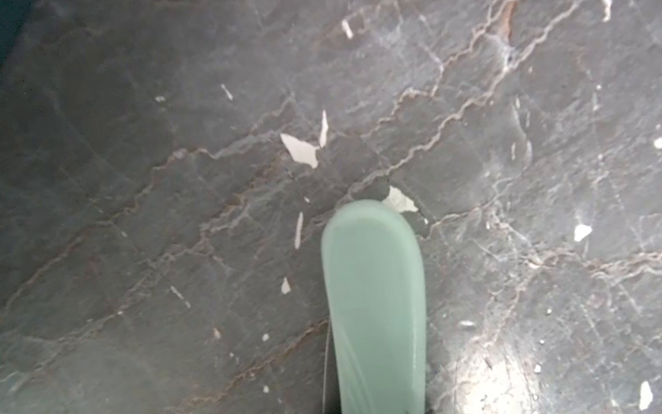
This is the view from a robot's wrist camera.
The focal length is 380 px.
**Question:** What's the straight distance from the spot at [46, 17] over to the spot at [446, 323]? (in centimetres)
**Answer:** around 10.5 cm

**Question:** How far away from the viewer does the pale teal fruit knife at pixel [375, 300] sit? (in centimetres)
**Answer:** around 8.0 cm

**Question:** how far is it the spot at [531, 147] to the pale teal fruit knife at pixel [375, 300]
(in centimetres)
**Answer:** around 4.8 cm

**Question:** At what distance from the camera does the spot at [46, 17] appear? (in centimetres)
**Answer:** around 8.8 cm

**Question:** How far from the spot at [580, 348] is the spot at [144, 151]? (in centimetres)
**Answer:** around 11.0 cm

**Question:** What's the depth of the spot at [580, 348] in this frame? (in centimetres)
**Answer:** around 8.5 cm

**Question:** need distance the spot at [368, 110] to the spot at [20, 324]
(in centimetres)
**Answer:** around 9.1 cm

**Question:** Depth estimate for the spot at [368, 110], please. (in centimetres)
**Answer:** around 8.4 cm

